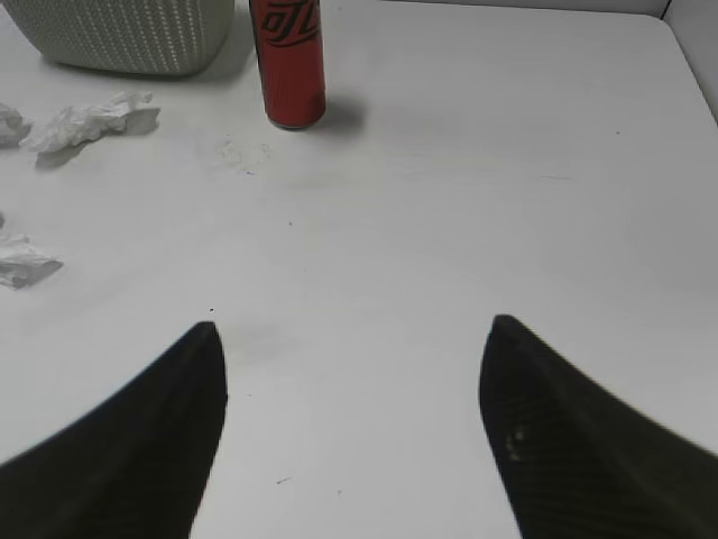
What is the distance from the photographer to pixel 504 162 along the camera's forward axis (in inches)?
18.27

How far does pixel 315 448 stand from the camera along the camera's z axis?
0.31 m

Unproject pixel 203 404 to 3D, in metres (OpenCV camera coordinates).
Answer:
(-0.030, 0.029, 0.104)

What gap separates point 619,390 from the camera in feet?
1.10

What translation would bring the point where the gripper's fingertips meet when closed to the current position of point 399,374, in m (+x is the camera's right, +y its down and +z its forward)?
(0.025, 0.052, 0.221)

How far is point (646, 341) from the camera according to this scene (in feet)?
1.17

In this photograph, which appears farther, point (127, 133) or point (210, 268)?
point (127, 133)

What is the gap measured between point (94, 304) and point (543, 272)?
12.25 inches

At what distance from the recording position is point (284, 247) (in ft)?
1.34

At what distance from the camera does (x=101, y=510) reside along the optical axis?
0.06 metres

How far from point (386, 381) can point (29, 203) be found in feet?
1.03

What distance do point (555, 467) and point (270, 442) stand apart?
25.8 cm

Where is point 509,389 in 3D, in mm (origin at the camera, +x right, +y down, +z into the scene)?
(28, 26, 103)

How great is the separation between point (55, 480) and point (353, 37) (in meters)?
0.58

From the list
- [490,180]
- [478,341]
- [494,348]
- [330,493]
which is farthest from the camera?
[490,180]

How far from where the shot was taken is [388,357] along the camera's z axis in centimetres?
35.0

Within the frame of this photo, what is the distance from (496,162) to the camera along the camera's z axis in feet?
1.52

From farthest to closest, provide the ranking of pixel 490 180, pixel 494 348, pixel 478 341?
pixel 490 180, pixel 478 341, pixel 494 348

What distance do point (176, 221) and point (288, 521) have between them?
235mm

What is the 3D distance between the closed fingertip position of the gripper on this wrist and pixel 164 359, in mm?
41

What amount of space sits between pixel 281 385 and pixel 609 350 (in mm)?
209

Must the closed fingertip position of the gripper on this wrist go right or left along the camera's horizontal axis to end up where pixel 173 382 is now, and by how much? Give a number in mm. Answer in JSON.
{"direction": "left", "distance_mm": 30}

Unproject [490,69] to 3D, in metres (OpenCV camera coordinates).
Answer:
(0.128, -0.179, 0.549)

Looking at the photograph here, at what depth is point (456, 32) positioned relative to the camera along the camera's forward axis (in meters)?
0.59

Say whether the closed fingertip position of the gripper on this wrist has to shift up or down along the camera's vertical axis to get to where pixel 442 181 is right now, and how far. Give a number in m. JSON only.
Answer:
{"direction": "up", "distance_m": 0.081}

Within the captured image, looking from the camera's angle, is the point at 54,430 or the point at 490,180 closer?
the point at 54,430

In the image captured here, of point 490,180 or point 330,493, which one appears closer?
point 330,493
